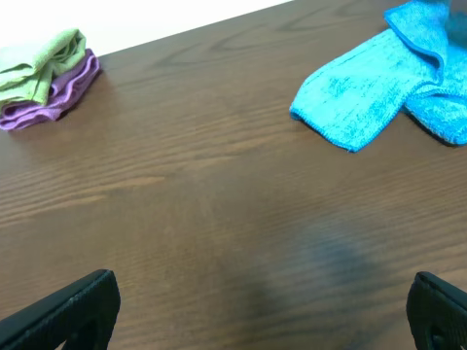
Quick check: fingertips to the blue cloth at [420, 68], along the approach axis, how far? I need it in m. 0.280 metres
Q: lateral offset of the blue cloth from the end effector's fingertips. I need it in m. 0.171 metres to the right
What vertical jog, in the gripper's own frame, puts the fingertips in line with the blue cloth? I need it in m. 0.028 metres up
